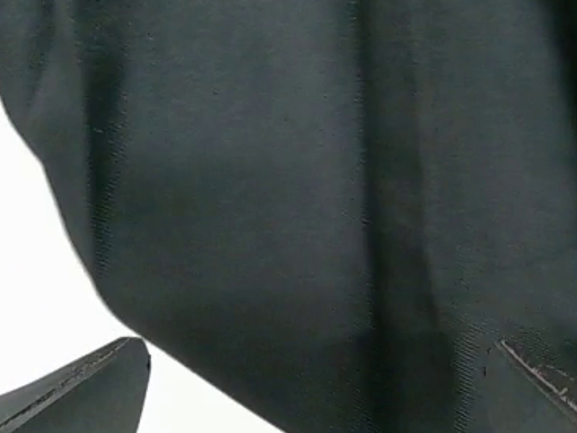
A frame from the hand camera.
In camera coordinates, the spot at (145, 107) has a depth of 7.2 in.
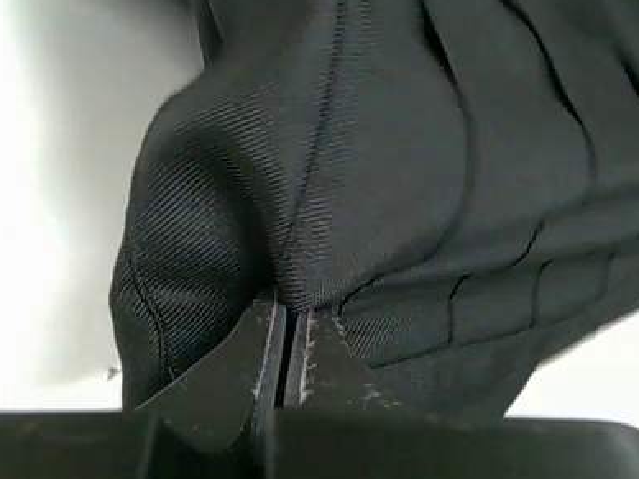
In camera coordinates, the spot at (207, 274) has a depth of 5.6 in.
